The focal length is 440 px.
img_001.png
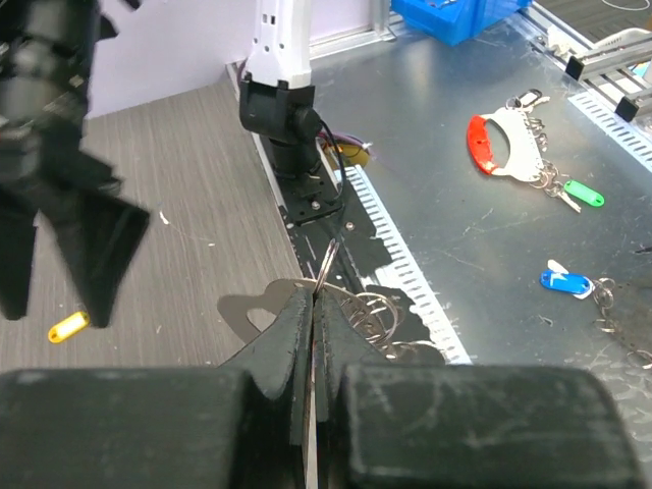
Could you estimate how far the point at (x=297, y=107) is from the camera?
510 mm
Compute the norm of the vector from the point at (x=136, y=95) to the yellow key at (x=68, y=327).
447 mm
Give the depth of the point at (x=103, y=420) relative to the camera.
32 mm
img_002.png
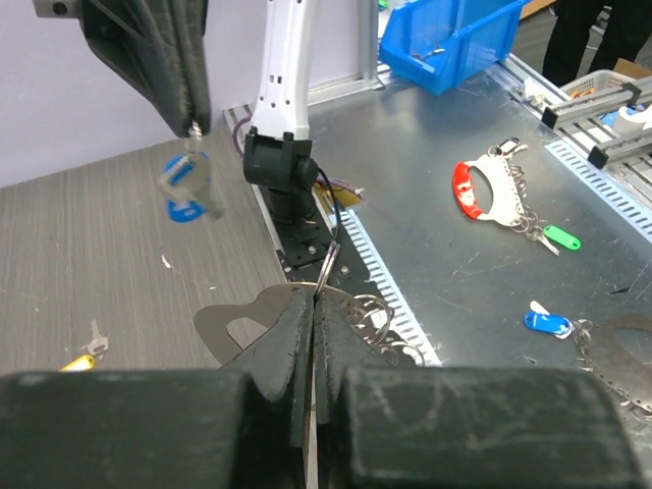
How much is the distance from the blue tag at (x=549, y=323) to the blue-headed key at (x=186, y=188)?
467 mm
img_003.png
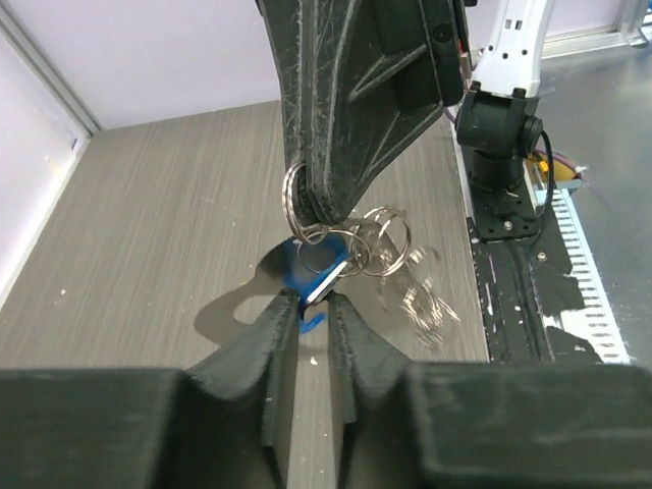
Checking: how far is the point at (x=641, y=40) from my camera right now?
694 mm
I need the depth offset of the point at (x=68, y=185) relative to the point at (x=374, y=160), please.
685 mm
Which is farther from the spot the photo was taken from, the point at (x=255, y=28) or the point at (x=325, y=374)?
the point at (x=255, y=28)
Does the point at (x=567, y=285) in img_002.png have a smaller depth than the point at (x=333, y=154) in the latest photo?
no
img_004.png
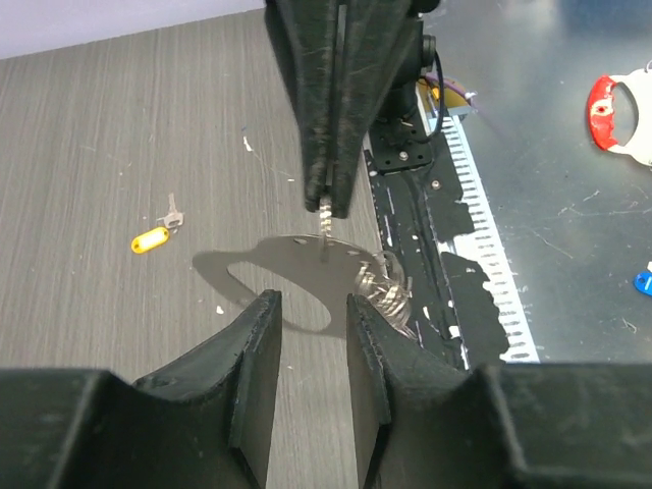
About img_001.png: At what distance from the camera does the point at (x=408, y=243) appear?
534 mm
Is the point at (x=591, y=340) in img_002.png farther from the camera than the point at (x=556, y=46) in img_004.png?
no
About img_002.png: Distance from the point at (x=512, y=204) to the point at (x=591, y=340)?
217 mm
